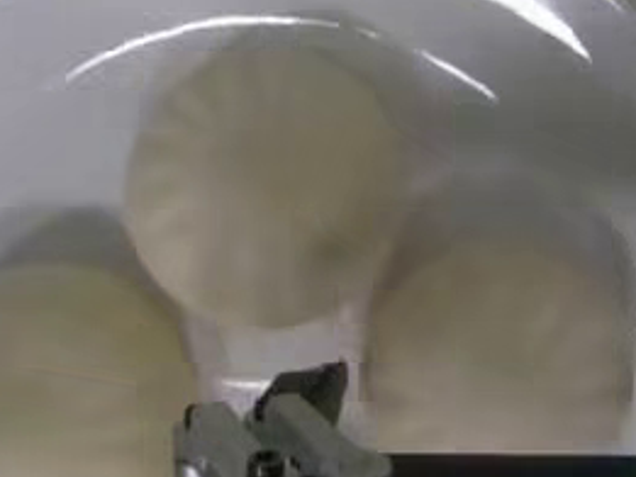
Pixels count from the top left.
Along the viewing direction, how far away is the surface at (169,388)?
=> about 24.7 cm
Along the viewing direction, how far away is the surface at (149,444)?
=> about 24.3 cm
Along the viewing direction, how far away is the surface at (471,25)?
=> about 23.1 cm
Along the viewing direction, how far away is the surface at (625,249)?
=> about 23.5 cm
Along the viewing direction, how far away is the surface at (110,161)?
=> about 25.3 cm
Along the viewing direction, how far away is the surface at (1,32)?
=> about 24.5 cm
